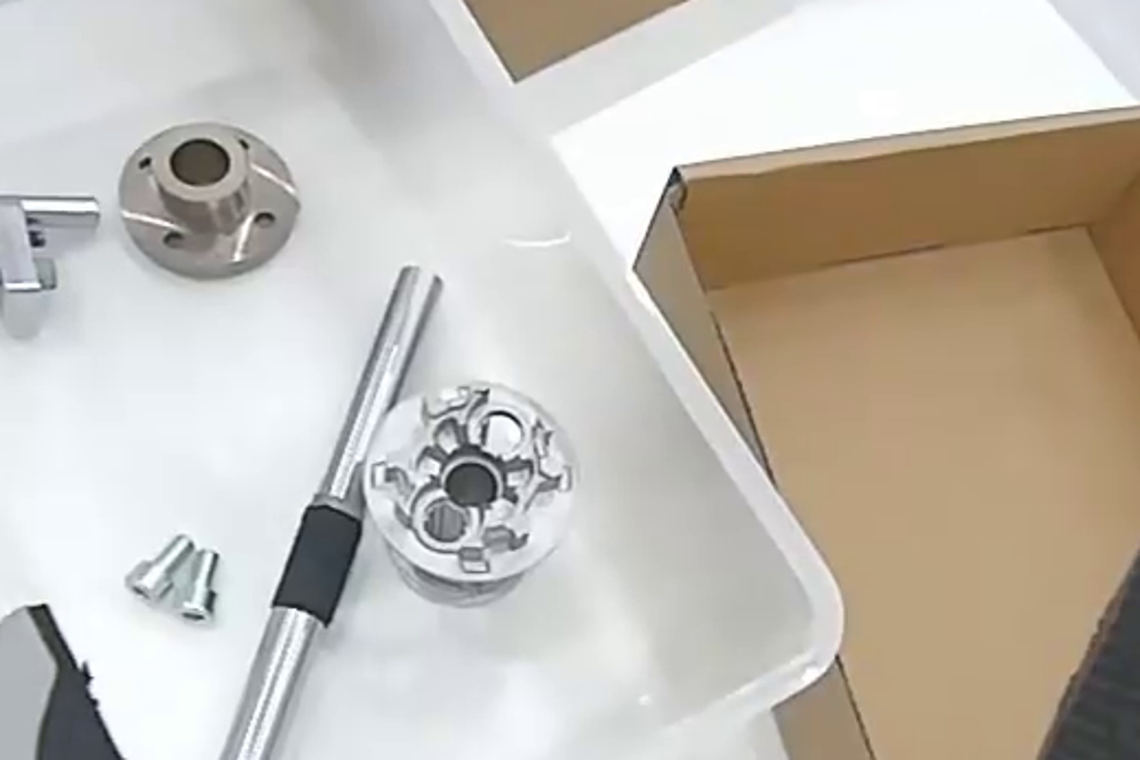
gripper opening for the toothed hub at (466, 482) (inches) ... 2
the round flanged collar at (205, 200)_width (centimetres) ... 6
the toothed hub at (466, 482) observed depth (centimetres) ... 29
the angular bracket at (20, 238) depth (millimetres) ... 323
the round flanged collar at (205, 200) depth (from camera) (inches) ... 13
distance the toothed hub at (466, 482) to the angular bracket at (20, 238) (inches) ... 6
